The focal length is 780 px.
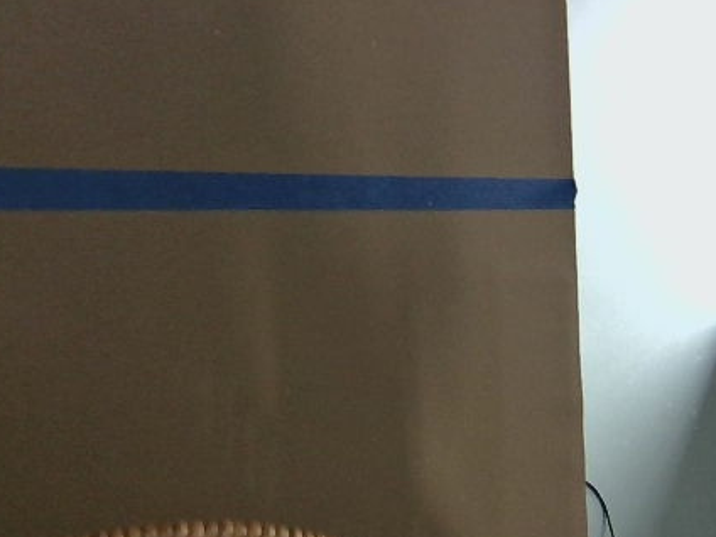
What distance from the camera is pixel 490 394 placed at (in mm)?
243

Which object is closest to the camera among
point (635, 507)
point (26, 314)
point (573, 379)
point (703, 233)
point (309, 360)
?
point (26, 314)

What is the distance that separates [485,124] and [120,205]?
0.114m

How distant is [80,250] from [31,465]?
0.054 m

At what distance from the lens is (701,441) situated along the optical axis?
1.237 metres

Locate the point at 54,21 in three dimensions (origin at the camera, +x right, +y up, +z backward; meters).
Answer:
(-0.074, 0.060, -0.197)

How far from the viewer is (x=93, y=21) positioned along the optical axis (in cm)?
20.1

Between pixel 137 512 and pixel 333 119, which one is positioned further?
pixel 333 119

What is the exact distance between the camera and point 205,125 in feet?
0.693

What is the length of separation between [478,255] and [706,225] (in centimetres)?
115.3

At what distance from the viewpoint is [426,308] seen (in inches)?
9.27

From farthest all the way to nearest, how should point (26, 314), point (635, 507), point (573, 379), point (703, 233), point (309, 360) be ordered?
1. point (703, 233)
2. point (635, 507)
3. point (573, 379)
4. point (309, 360)
5. point (26, 314)

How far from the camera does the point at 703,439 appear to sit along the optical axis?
1239mm

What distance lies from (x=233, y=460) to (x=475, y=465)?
7.7cm

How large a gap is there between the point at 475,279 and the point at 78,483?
127mm

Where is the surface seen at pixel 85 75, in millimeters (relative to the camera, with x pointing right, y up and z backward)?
(-68, 48, -200)

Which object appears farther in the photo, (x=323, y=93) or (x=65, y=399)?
(x=323, y=93)

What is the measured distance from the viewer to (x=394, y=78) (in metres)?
0.234

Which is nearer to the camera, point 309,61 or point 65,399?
point 65,399

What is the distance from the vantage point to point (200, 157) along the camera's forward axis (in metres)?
0.210

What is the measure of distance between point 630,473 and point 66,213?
1.146 m

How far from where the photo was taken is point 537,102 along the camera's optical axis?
0.835 ft

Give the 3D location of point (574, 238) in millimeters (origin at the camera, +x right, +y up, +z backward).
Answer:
(72, 10, -259)
